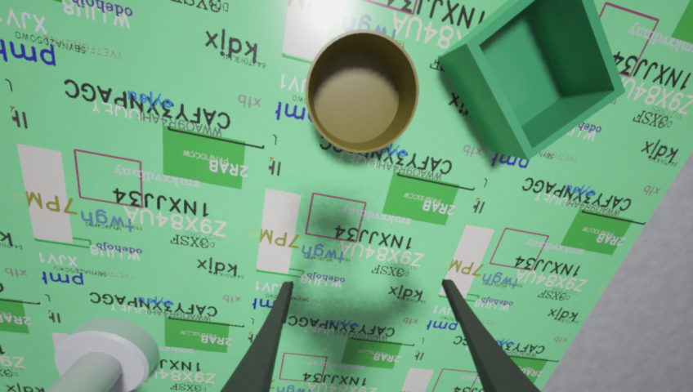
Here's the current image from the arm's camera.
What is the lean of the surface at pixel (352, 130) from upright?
90°

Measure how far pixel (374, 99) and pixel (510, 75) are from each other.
114 millimeters

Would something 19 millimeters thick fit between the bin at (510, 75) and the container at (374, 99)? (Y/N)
Y

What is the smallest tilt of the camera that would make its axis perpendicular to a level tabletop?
19°

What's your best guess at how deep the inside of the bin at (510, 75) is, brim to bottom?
39 millimeters

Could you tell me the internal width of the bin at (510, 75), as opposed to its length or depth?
65 millimeters

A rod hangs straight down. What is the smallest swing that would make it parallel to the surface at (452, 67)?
0°

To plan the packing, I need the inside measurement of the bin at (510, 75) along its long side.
86 millimeters

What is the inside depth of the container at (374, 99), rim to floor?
41 millimeters

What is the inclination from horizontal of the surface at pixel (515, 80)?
0°

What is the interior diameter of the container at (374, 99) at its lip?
73 millimeters

